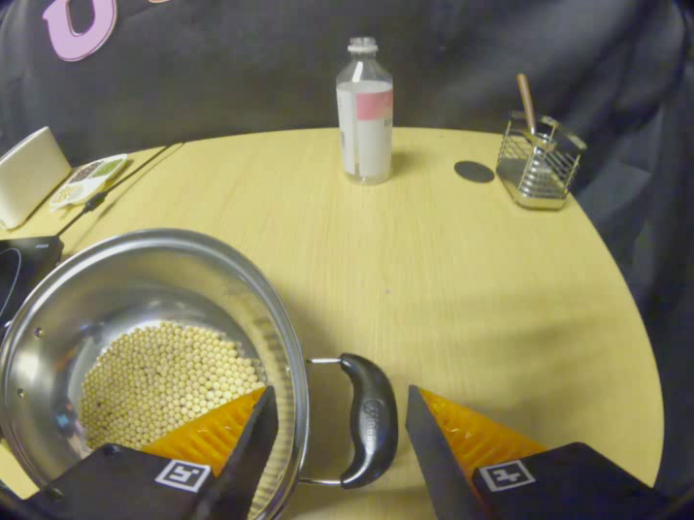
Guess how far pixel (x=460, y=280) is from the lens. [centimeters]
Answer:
Looks like 26.9 cm.
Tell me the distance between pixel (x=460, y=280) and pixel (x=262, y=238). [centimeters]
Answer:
They're about 20.5 cm apart.
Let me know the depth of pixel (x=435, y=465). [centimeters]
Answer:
Maybe 9.0 cm.
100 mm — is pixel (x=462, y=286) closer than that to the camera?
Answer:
No
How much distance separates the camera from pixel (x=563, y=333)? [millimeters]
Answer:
Roughly 222 mm from the viewpoint.
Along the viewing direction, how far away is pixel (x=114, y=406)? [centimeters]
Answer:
Pixel (x=114, y=406) sits about 17.6 cm away.
